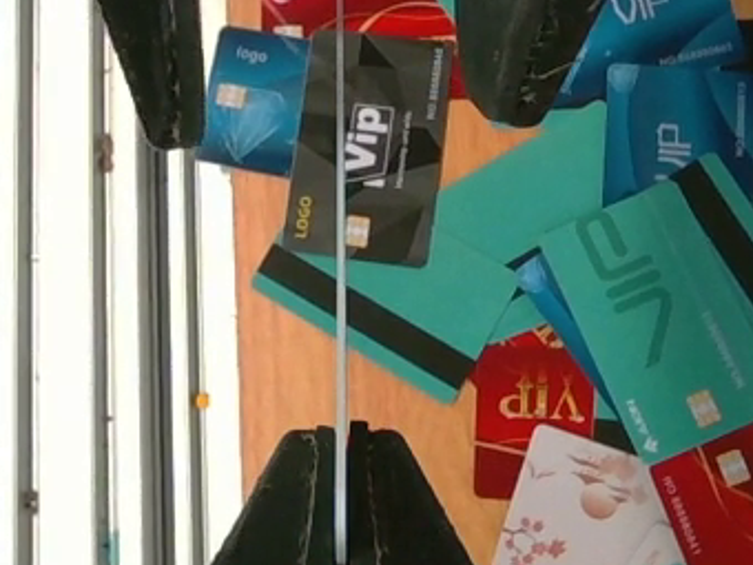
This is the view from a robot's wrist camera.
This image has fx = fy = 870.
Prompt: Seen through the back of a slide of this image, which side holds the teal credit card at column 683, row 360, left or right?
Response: left

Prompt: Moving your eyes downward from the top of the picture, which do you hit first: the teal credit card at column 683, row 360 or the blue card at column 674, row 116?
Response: the blue card

